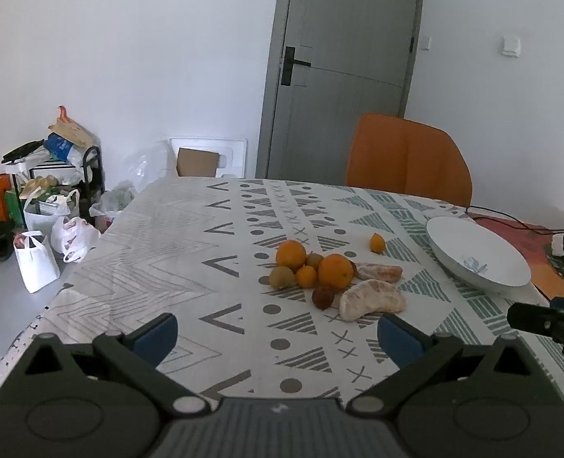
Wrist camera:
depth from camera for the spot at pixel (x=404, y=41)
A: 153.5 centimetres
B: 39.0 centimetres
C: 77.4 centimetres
A

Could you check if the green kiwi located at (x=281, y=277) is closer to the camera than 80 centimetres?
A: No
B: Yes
B

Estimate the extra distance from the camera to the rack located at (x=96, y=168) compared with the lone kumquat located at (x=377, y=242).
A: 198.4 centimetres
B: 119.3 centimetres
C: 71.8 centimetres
B

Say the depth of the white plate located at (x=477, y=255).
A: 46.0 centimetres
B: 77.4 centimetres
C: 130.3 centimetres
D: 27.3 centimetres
A

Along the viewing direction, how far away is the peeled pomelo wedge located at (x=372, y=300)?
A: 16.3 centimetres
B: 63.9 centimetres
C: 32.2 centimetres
C

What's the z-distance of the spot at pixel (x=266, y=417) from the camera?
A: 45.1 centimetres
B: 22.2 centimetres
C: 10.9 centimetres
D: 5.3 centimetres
D

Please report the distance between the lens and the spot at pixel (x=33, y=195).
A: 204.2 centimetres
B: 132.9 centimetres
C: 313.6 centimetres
B

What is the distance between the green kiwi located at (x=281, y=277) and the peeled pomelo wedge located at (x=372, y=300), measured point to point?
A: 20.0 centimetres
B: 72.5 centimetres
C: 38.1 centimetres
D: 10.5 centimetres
D

